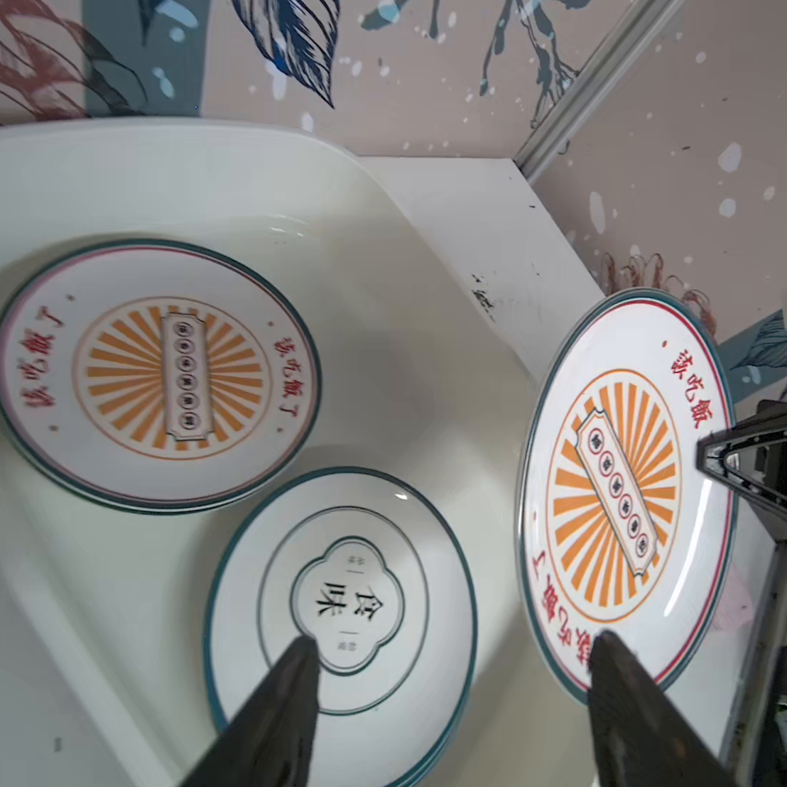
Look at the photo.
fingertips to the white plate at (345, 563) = 25.7 centimeters
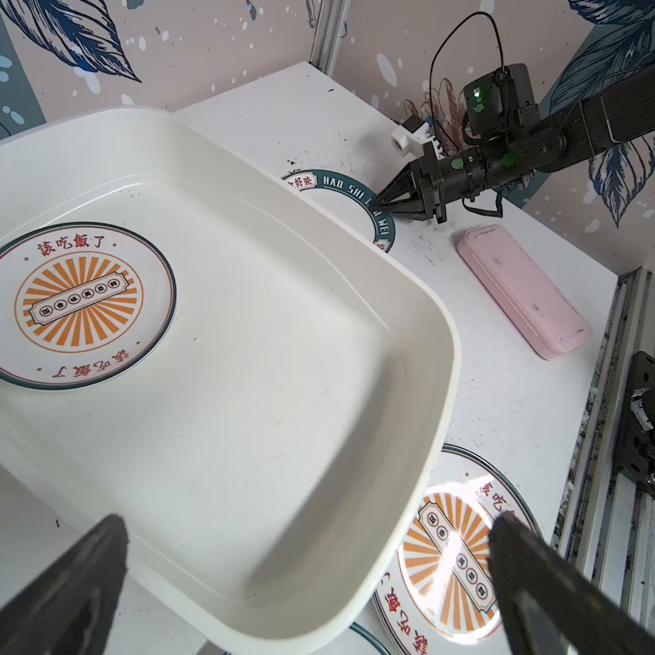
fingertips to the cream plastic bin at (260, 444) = 26.1 centimeters
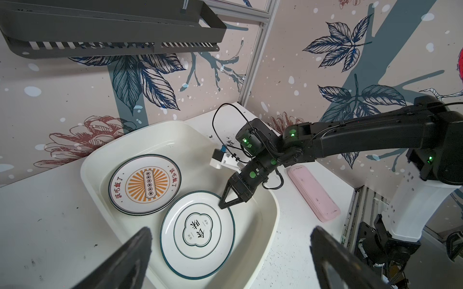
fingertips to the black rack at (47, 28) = 33.8 centimeters
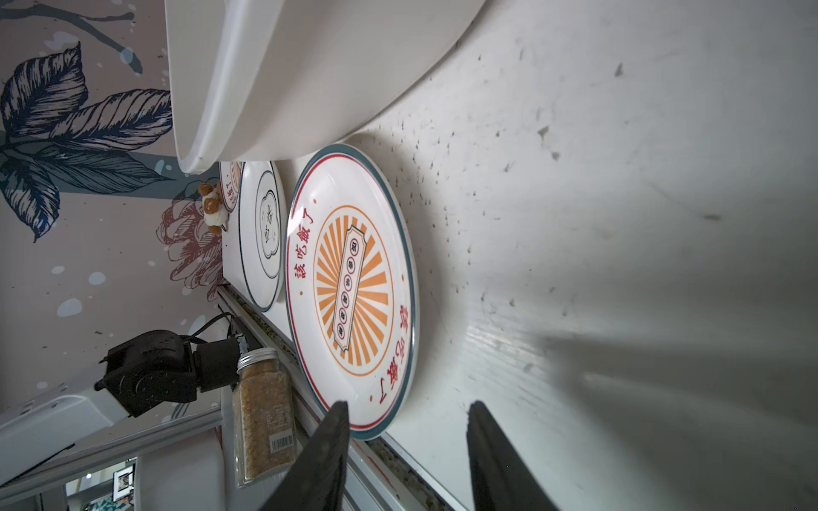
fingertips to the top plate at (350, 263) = 12.0 centimeters
